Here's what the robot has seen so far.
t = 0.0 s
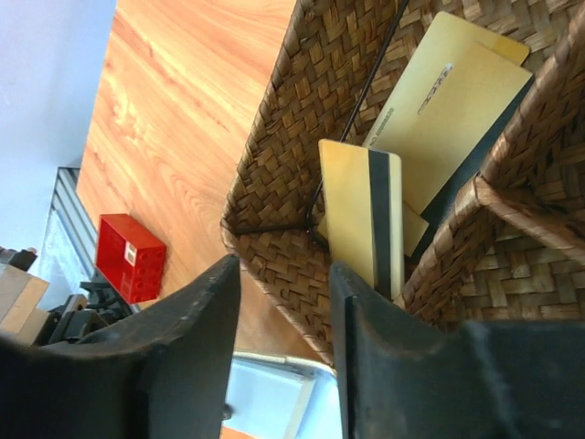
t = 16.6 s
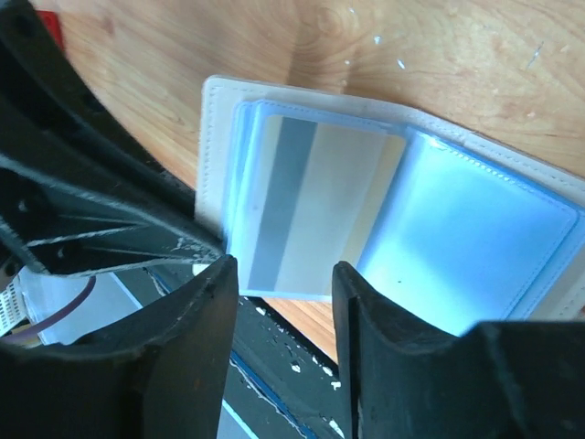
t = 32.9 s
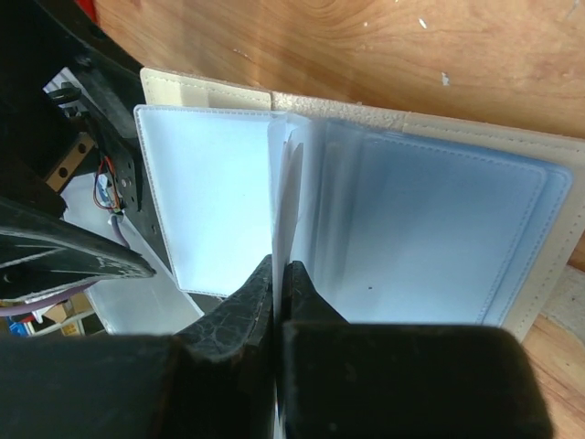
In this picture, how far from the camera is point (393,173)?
0.127 m.
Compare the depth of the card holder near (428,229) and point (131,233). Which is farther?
Point (131,233).
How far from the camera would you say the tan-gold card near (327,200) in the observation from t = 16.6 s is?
0.160 m.
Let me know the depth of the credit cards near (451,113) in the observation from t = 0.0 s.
0.202 m.
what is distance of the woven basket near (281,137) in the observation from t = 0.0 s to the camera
0.214 m.
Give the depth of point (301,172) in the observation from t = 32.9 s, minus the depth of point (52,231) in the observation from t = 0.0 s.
-0.534 m.
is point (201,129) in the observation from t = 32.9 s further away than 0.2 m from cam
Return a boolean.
False
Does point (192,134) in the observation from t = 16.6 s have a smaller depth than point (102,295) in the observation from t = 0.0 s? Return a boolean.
True
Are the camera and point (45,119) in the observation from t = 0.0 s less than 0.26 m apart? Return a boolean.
False
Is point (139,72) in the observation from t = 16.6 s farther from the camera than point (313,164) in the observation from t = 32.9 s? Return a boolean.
True
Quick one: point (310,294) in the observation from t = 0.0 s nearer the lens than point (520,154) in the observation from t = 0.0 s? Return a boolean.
False
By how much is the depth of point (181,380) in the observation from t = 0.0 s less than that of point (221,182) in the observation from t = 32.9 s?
0.061 m.
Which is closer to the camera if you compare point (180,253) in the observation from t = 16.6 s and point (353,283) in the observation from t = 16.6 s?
Point (353,283) in the observation from t = 16.6 s.
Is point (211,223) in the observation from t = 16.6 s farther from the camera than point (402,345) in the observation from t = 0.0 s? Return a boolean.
True
